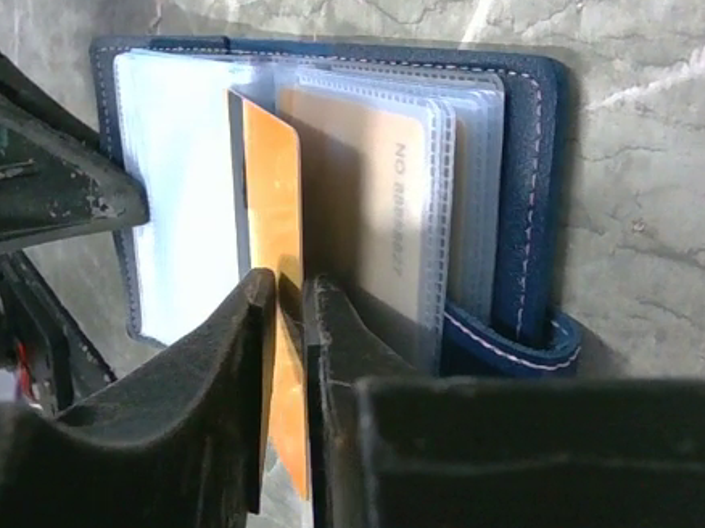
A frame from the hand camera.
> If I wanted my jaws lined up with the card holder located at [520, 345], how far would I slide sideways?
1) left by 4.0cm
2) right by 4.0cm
2
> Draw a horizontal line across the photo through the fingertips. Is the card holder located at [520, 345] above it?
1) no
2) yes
1
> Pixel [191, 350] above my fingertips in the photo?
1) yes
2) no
2
